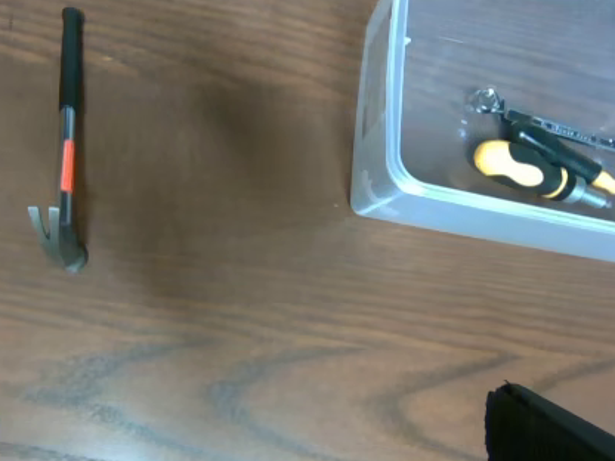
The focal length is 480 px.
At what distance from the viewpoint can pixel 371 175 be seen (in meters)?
0.312

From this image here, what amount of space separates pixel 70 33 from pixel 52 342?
213 mm

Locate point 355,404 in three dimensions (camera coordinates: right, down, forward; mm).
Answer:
(31, 116, 323)

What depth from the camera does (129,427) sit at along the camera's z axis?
0.282m

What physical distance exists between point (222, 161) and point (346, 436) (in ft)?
0.668

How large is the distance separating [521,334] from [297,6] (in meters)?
0.300

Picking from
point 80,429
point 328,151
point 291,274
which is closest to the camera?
point 80,429

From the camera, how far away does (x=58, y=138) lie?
0.309 m

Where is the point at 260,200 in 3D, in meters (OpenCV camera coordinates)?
(-0.033, -0.021, 0.337)

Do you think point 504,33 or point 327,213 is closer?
point 327,213

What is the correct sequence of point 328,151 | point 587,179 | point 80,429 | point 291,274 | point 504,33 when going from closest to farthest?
point 80,429, point 291,274, point 328,151, point 587,179, point 504,33

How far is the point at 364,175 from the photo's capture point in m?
0.331

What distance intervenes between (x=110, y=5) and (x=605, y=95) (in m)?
0.408

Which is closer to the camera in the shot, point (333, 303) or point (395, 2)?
point (395, 2)

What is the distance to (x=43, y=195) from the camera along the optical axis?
298mm

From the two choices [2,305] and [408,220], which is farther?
[408,220]

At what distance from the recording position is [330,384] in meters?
0.322

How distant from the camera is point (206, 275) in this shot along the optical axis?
0.315 meters

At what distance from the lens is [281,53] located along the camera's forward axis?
367mm

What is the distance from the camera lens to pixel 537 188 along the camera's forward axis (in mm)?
371

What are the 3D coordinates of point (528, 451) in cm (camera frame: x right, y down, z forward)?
(3.8, 3.8, 8.6)

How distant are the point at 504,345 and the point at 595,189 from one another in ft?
0.465
